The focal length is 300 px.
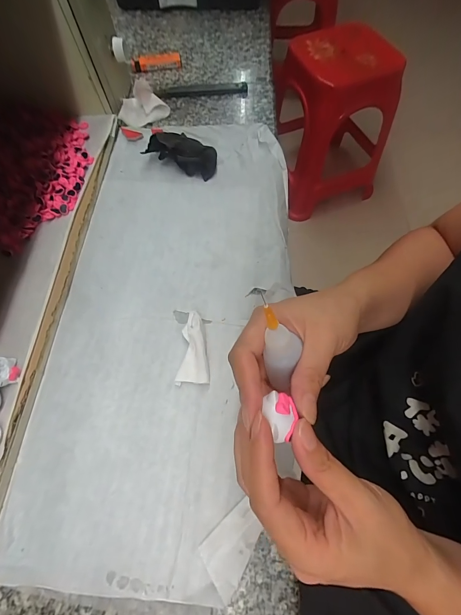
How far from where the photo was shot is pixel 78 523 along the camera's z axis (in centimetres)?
23.4

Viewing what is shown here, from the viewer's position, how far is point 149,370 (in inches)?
11.21

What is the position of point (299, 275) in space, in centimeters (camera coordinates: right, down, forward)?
(34.3, -16.0, 150.1)

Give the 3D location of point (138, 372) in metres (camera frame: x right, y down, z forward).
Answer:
(-0.085, 0.061, 0.283)

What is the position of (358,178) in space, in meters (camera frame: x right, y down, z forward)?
(0.543, -0.549, 1.292)

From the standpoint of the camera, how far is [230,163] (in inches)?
15.55

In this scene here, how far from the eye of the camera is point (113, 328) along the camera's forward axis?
30.2 cm

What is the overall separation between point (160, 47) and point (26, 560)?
695 mm

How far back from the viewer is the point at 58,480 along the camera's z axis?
0.248 m

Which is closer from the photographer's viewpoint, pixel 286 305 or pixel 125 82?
pixel 286 305

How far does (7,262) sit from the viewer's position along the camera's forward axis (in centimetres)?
32.5

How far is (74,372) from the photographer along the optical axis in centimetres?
28.6

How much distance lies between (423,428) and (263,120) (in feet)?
1.391

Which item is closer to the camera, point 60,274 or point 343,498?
point 343,498

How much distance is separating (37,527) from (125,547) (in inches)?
2.84

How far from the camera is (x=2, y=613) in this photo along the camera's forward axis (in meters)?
0.218

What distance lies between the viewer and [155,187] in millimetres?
378

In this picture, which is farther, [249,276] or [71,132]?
[71,132]

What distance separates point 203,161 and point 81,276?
20.3cm

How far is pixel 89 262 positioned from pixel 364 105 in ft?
3.685

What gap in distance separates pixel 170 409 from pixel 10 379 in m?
0.139

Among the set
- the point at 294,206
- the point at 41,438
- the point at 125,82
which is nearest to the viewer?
the point at 41,438

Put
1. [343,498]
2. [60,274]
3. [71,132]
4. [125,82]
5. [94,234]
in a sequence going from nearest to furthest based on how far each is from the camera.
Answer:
[343,498] < [60,274] < [94,234] < [71,132] < [125,82]
